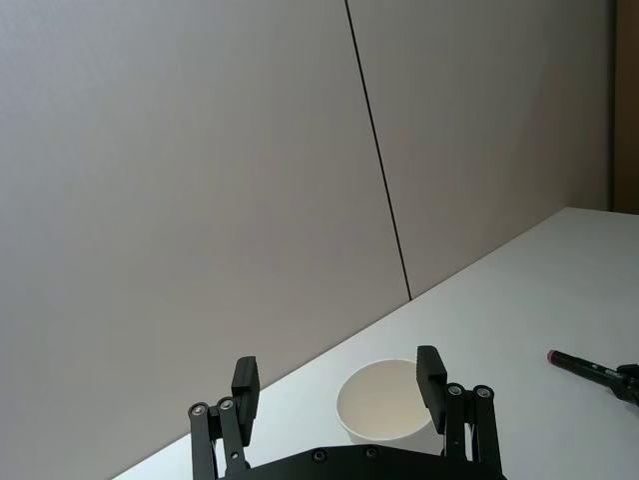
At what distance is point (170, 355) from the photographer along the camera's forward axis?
0.455 m

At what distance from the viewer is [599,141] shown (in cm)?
80.7

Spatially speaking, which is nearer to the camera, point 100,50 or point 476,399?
point 476,399

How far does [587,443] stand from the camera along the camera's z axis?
350mm

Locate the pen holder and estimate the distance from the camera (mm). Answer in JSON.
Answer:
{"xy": [384, 405], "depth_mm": 342}

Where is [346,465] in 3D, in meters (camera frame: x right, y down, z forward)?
(0.008, 0.070, 0.118)

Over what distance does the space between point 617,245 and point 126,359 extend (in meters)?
0.746

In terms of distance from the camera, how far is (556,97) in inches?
28.05

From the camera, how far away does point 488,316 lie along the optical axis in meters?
0.540

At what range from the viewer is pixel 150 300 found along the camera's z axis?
43.3 cm

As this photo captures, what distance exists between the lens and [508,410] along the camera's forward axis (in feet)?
1.301

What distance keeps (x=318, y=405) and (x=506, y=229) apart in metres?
0.472

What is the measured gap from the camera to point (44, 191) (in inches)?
14.42

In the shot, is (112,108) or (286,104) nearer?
(112,108)

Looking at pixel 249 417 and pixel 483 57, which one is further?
pixel 483 57

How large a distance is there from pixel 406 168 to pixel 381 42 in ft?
0.570

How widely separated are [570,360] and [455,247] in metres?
0.268

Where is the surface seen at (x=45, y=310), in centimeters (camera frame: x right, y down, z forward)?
(-27.2, 7.5, 38.4)
